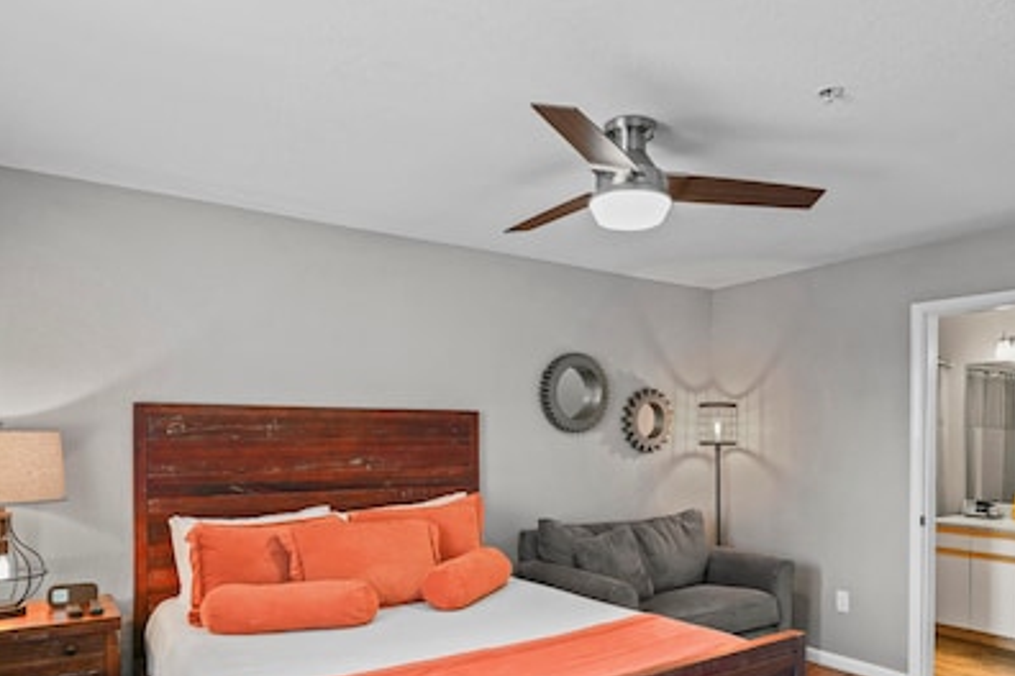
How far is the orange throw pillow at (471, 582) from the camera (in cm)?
329.9
